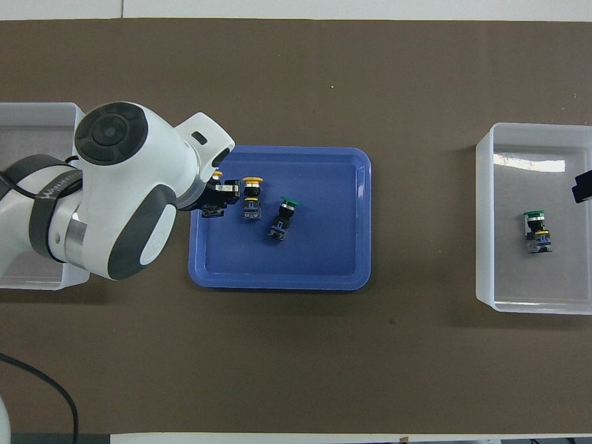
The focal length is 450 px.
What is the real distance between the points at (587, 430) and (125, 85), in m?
1.083
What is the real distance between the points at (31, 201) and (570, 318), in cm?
89.1
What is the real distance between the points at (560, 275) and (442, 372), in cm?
28.9
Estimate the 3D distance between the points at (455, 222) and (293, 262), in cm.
31.6
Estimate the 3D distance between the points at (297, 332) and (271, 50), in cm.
55.0
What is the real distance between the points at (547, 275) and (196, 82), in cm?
77.1
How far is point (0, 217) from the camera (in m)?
0.443
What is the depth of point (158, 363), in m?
0.825
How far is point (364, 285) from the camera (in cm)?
82.6
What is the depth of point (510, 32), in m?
0.889
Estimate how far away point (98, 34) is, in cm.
89.1
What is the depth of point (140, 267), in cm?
46.9
